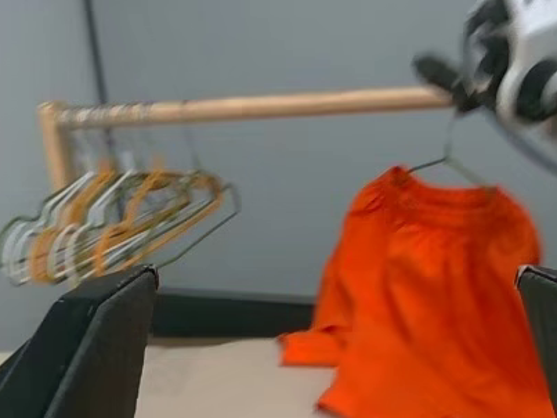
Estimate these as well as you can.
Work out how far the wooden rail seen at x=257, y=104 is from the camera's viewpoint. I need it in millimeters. 666 mm
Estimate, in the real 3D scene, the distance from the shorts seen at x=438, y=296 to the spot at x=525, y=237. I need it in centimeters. 11.9 cm
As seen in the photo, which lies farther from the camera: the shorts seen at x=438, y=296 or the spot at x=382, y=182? the spot at x=382, y=182
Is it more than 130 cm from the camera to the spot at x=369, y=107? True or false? false
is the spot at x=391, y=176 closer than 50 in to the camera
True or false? true
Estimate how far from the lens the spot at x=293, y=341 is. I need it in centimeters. 67.8 cm
